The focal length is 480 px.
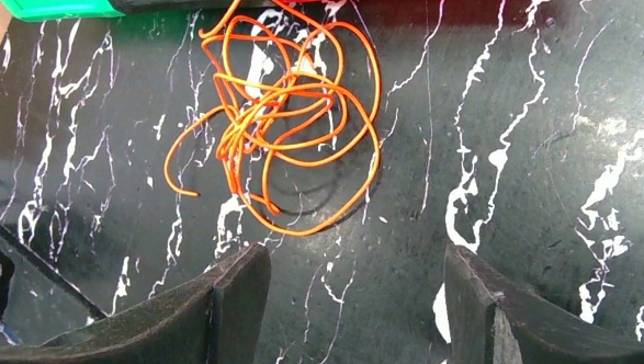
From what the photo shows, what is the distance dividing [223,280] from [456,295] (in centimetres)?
5.8

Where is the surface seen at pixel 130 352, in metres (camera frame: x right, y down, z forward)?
(-0.026, 0.024, 0.068)

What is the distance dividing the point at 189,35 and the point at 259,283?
0.21 meters

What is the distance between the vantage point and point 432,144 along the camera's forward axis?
0.20m

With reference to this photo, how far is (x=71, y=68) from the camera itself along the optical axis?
0.38 metres

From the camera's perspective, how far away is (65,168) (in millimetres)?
374

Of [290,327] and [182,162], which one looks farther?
[182,162]

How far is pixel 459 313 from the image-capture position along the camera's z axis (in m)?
0.12

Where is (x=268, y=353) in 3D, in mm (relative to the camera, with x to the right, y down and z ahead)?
(-27, 88, 245)

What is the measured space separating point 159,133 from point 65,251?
130 mm

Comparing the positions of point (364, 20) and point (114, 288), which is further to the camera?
point (114, 288)

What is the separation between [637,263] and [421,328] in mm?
87

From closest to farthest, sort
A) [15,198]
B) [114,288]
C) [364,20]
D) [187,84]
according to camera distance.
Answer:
[364,20] < [187,84] < [114,288] < [15,198]

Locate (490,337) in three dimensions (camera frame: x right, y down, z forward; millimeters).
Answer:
(31, 29, 83)

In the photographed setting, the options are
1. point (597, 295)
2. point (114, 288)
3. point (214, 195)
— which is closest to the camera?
point (597, 295)

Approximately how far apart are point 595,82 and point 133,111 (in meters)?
0.28

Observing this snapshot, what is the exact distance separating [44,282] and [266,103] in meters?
0.26

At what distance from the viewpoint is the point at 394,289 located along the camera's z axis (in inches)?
8.08

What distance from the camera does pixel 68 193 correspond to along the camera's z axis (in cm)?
36.9

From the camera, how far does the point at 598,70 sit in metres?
0.16

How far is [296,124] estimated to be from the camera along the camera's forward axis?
0.24 m

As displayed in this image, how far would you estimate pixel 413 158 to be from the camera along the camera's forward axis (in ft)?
0.67
